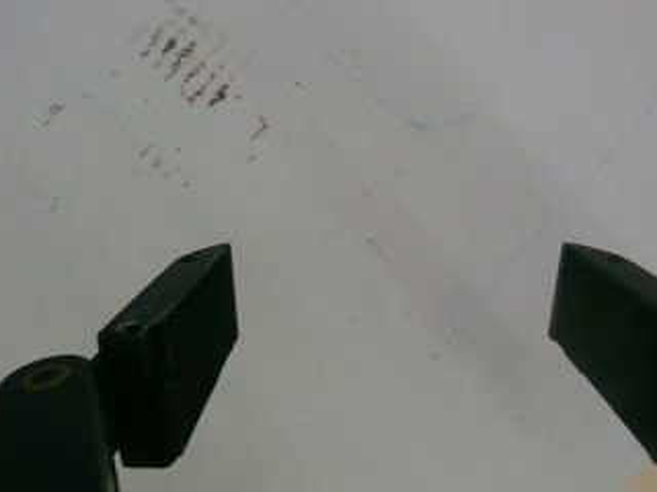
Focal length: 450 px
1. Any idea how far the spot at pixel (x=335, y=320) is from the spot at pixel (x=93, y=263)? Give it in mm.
Approx. 147 mm.
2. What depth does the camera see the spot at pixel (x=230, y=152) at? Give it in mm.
Approx. 263 mm.
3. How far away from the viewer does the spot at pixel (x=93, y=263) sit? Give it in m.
Approx. 0.269 m.
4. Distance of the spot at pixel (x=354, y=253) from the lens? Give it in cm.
Approx. 25.0 cm.
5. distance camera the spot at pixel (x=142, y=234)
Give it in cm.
Approx. 26.6 cm.
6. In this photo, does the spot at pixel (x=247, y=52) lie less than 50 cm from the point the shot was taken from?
Yes.
